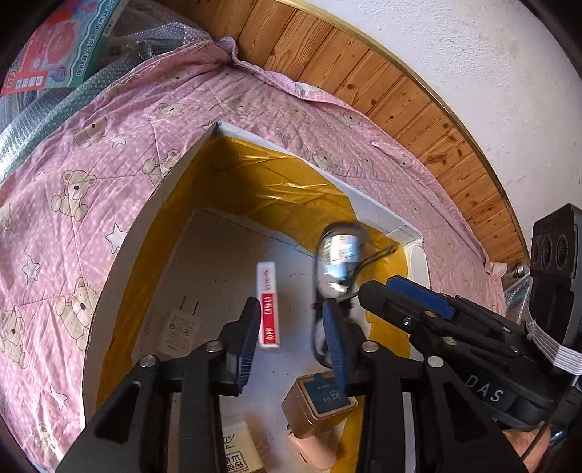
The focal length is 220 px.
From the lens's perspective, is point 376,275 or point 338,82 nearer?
point 376,275

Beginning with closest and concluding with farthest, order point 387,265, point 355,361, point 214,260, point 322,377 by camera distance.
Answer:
point 355,361 < point 322,377 < point 214,260 < point 387,265

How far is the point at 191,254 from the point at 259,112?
0.277 metres

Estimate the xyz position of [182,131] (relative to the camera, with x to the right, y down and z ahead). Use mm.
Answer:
(-142, -151, 241)

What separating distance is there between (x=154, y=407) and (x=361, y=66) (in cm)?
58.1

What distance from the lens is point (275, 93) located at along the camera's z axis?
15.69 inches

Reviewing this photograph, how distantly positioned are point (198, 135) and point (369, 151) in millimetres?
381

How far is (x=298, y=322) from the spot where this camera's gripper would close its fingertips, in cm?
11.8

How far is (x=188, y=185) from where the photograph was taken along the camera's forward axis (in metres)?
0.152

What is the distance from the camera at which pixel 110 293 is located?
0.259ft

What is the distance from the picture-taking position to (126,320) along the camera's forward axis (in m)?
0.108

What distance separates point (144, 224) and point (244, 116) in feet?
0.967

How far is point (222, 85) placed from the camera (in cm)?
32.6

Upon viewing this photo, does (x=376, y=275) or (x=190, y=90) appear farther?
(x=190, y=90)

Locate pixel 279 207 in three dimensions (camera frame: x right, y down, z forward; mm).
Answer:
(-11, -38, 210)

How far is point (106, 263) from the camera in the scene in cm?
16.5

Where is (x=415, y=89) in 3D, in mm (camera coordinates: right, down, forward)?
(284, -359, 356)

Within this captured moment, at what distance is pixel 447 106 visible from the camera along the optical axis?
0.355m

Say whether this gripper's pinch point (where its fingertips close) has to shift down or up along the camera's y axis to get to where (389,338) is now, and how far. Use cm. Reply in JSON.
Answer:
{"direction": "down", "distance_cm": 5.7}

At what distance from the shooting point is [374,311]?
5.01 inches

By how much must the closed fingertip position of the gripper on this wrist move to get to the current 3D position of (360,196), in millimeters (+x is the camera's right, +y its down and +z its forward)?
(60, -78, 51)

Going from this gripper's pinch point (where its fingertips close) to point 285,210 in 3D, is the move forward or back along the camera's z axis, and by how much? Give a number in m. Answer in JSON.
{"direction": "forward", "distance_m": 0.083}

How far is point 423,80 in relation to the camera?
33.2cm

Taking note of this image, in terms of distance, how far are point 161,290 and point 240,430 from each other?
0.482ft

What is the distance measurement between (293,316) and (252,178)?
150 millimetres

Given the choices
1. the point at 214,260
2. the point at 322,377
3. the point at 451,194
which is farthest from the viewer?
the point at 451,194

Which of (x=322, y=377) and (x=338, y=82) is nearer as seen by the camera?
(x=322, y=377)
